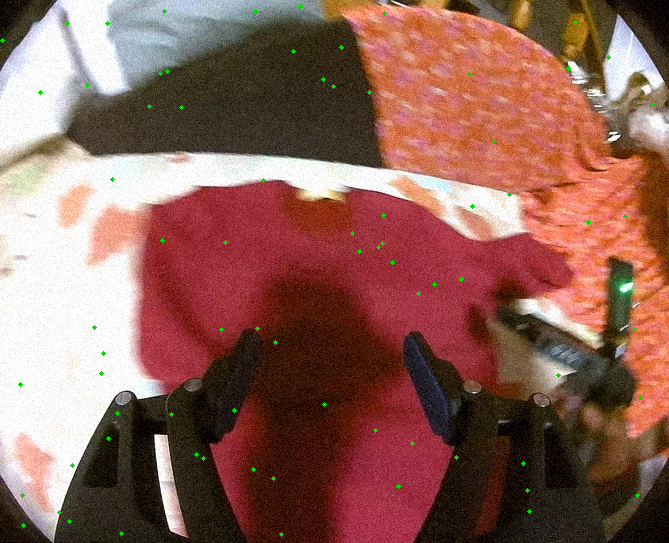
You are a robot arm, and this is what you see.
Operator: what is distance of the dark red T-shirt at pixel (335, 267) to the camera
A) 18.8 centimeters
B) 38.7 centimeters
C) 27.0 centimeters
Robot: C
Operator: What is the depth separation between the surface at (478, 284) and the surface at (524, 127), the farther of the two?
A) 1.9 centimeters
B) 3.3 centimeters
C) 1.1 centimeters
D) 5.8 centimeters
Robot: D
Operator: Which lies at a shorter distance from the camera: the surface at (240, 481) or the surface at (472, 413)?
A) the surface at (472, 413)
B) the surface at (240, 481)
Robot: A
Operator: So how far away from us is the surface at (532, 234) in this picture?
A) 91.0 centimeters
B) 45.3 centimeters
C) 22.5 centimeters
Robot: B
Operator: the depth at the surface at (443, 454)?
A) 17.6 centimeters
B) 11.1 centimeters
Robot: A
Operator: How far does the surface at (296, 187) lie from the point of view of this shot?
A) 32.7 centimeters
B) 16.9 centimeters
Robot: A
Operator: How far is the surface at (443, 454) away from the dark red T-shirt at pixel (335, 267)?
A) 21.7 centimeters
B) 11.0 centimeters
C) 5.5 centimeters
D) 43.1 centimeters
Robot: A
